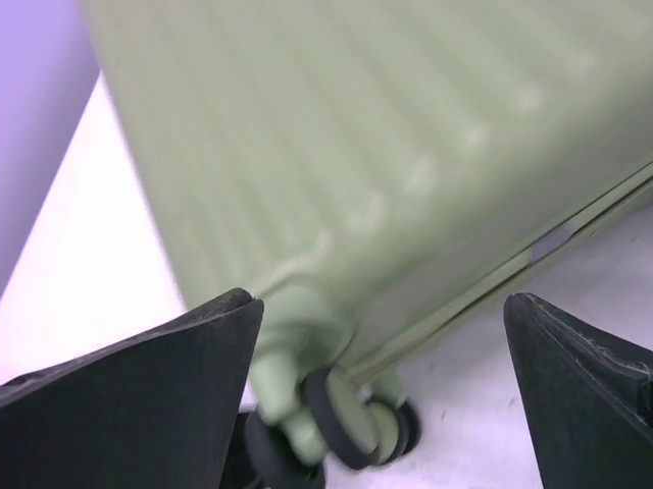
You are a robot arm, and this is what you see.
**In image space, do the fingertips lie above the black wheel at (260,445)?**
yes

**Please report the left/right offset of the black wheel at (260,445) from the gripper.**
left by 5.8 centimetres

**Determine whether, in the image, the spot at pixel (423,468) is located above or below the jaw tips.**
below

